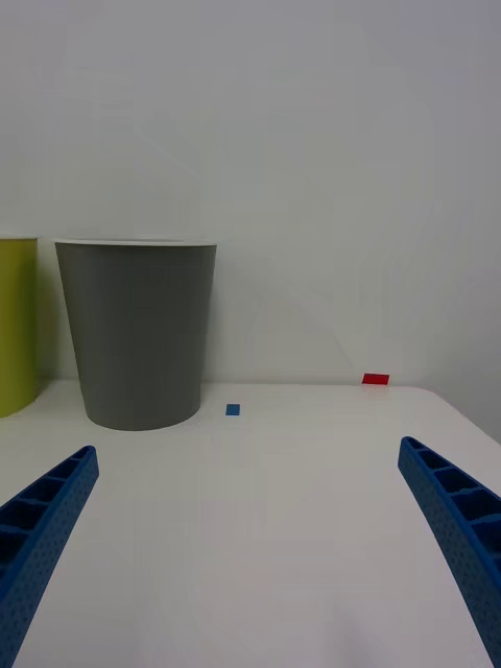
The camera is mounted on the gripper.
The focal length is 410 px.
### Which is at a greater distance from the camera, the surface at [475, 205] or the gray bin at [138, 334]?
The surface at [475, 205] is deeper.

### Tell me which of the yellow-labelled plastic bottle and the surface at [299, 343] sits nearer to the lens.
I don't see the yellow-labelled plastic bottle anywhere in the frame.

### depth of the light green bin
Depth: 20.3 inches.

